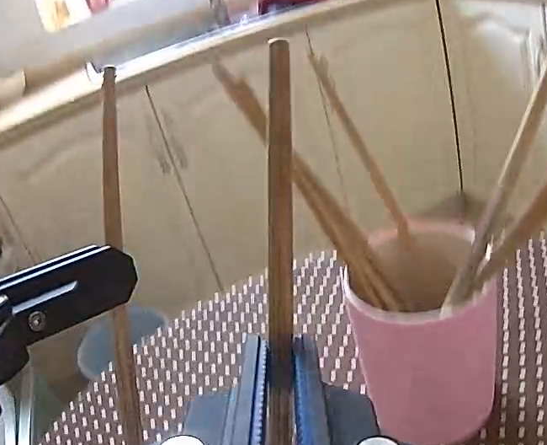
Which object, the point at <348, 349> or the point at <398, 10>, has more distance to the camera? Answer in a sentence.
Of the point at <348, 349> and the point at <398, 10>, the one with the larger depth is the point at <398, 10>.
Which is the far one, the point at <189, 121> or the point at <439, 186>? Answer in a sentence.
In terms of distance to the camera, between the point at <189, 121> and the point at <439, 186> the larger belongs to the point at <439, 186>.
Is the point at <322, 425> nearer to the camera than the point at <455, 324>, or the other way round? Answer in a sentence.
When the point at <455, 324> and the point at <322, 425> are compared by distance to the camera, the closer is the point at <322, 425>.
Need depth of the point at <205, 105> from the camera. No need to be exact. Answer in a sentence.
The camera sees the point at <205, 105> at a depth of 4 feet.
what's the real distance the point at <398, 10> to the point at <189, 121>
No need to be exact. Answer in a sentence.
Between the point at <398, 10> and the point at <189, 121>, the distance is 2 feet.
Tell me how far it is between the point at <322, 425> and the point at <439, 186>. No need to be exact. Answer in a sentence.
distance from the point at <322, 425> to the point at <439, 186> is roughly 5 feet
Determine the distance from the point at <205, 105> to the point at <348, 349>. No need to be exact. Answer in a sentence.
The straight-line distance between the point at <205, 105> and the point at <348, 349> is 3 feet.
